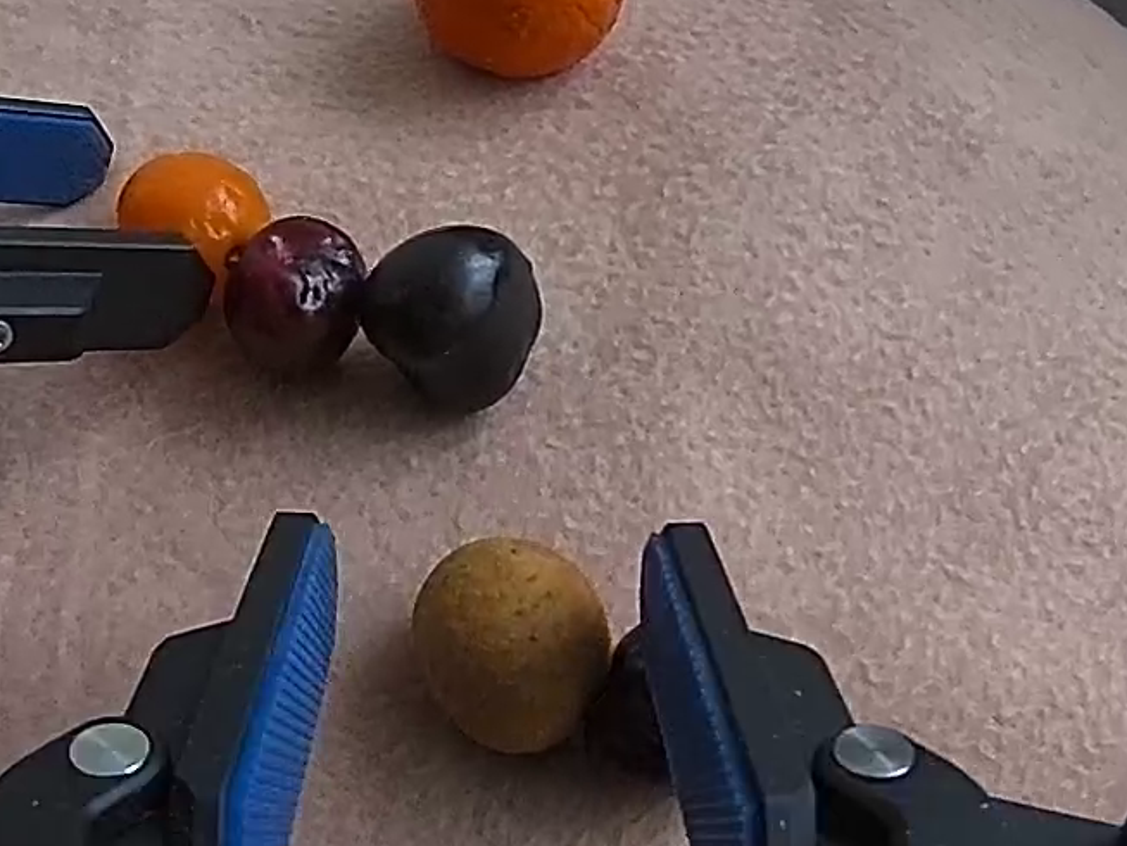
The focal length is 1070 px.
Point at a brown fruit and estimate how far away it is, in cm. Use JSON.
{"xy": [508, 639], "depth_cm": 12.3}
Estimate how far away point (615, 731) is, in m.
0.123
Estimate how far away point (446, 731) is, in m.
0.134
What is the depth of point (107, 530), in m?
0.151
